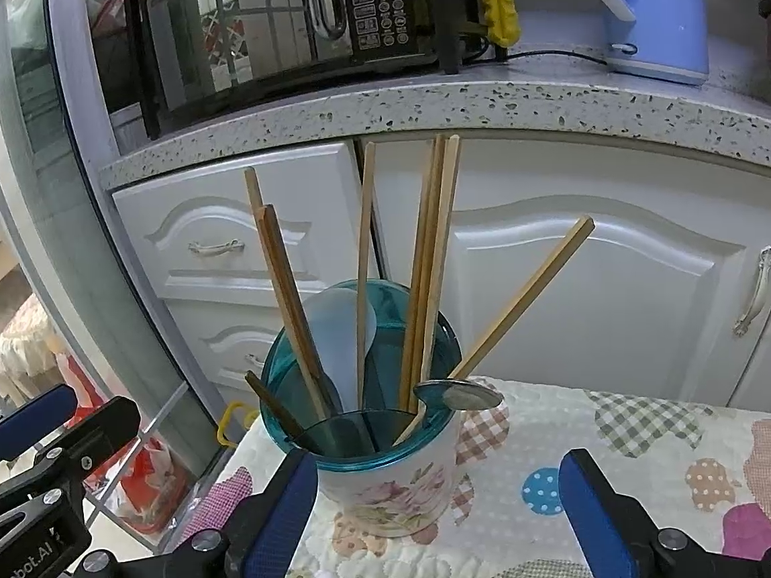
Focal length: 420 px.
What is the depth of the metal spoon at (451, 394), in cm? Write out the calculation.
True span ~ 4.3 cm
Opposite edges: (415, 394), (500, 394)
Span in the image = 500 - 415 = 85 px
Depth = focal length * true span / span in the image = 420 * 4.3 / 85 = 21.2 cm
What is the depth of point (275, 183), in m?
0.394
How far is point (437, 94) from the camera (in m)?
0.292
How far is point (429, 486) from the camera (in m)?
0.236
